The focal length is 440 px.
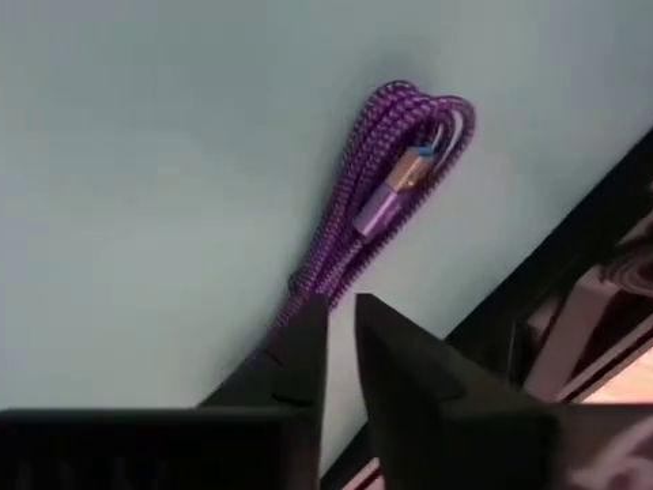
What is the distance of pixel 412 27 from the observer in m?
0.119

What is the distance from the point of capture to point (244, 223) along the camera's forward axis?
0.497ft

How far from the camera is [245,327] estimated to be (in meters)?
0.185

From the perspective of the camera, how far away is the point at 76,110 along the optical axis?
12.0 centimetres

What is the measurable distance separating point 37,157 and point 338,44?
0.307 feet

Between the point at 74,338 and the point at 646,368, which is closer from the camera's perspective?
the point at 74,338

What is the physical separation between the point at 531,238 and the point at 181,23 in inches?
5.54

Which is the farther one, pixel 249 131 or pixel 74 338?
pixel 74 338

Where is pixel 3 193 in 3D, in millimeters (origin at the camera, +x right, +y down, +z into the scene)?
(-101, -16, 133)

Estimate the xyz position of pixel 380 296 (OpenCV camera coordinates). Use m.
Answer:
(0.021, 0.021, 0.181)

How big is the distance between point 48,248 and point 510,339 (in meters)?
0.174

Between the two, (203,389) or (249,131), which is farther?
(203,389)

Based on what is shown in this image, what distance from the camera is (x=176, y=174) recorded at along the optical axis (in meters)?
0.136

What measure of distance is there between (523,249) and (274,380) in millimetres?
140

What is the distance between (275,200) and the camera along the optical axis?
14.7 cm

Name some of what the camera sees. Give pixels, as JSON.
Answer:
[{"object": "purple USB-C cable", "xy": [385, 192]}]

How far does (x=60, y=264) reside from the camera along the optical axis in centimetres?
15.2

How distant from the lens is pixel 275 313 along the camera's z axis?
18.1 cm
